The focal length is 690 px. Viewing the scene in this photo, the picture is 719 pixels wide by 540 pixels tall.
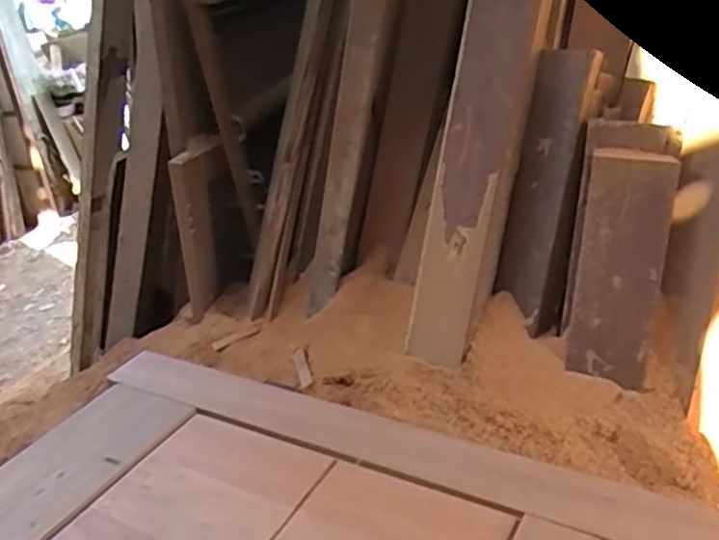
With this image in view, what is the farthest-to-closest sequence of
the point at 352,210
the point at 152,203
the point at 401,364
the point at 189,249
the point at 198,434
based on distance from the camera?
the point at 152,203 > the point at 189,249 > the point at 352,210 > the point at 401,364 > the point at 198,434

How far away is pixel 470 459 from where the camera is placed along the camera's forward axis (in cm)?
104.2

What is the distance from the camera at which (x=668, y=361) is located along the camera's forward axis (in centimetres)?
109.4

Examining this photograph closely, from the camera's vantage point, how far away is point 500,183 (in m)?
1.168

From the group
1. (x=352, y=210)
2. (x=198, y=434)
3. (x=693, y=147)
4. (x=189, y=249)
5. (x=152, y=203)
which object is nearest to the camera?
(x=693, y=147)

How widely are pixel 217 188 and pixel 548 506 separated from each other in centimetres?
101.5

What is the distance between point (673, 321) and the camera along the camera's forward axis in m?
1.081

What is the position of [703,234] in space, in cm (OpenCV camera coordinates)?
(51.9, -5.3, 104.0)

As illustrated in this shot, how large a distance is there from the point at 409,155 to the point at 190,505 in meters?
0.791

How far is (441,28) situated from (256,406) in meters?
0.780

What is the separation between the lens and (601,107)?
44.72 inches

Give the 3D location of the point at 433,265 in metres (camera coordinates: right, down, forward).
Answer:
(0.133, -0.008, 1.239)

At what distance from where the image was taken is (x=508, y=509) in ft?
3.070

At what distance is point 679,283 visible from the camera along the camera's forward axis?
1066 mm

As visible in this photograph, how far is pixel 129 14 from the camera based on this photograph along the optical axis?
1941 millimetres

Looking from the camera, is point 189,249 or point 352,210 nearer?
point 352,210

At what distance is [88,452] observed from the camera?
1117 mm

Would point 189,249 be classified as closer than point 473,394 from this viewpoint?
No

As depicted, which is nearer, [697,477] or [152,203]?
[697,477]

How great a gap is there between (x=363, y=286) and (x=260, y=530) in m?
0.625

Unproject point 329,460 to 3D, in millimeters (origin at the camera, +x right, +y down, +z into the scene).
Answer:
(-47, 295, 1068)

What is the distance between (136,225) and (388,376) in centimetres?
96.0

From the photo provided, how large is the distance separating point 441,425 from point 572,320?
28.5 cm
